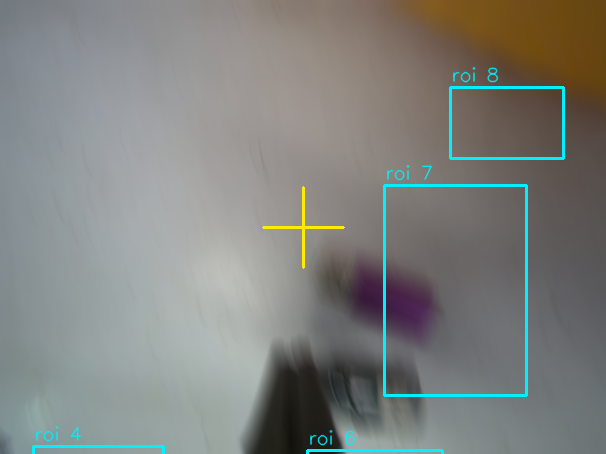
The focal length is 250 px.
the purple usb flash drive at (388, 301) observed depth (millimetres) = 102
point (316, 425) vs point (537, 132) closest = point (316, 425)
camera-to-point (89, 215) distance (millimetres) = 123
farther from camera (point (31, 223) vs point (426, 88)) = point (31, 223)
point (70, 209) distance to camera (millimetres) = 124
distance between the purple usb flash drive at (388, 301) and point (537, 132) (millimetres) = 78
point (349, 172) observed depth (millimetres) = 105
